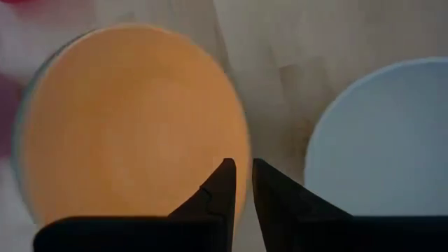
The distance from the fingertips to the white bowl at (381, 139) is 145 mm.
